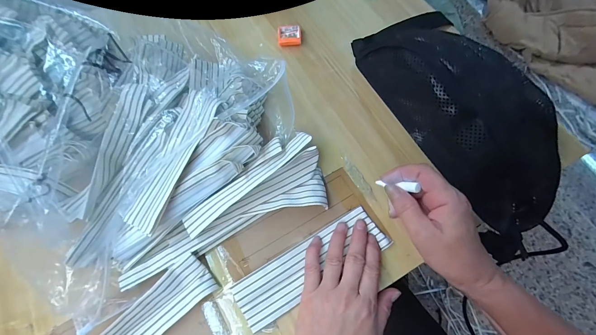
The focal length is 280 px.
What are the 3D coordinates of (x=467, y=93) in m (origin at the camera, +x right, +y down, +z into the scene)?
(0.177, -0.078, 0.298)

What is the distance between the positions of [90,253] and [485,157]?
1.407ft

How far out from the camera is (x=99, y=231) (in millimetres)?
315

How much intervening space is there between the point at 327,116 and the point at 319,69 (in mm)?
78

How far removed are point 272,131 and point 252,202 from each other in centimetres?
10.4

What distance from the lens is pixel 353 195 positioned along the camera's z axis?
13.42 inches

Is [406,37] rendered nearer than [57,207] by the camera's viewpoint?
No

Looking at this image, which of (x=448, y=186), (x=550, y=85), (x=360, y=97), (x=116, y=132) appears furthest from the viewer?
(x=550, y=85)

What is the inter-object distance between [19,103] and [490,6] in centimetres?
178.4

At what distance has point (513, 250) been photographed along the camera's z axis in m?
0.31

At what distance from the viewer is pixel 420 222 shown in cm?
25.3

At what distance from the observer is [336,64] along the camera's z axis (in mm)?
411

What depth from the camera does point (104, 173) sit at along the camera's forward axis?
0.32 meters

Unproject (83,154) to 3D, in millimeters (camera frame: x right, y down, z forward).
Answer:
(-252, -16, 334)

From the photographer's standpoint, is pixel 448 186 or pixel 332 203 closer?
pixel 448 186

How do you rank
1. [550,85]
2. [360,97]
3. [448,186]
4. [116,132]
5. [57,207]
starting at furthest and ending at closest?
[550,85]
[360,97]
[116,132]
[57,207]
[448,186]

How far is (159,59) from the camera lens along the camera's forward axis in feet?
1.20

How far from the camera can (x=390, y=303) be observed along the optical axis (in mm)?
292

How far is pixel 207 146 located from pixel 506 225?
0.34m

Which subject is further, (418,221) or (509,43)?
(509,43)

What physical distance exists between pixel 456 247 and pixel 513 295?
0.06 metres

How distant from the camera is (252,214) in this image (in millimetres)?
327

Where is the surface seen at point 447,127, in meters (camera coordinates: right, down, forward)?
(0.161, -0.043, 0.305)
